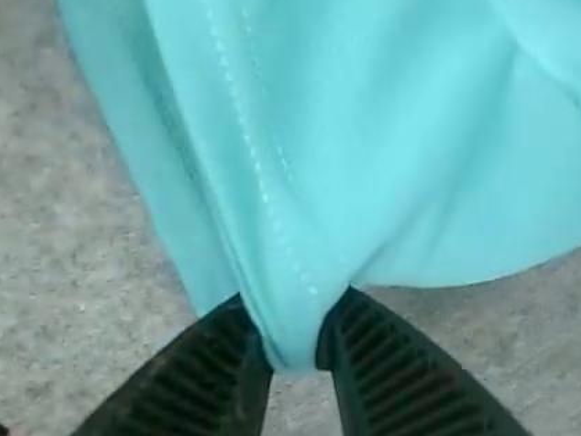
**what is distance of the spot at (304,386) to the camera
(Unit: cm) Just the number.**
20.3

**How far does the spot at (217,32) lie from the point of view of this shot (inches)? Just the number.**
5.3

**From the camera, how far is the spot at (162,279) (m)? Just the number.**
0.187

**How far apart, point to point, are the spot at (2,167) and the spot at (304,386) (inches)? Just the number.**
4.3

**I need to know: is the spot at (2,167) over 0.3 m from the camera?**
no

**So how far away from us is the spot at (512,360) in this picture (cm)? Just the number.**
20.7

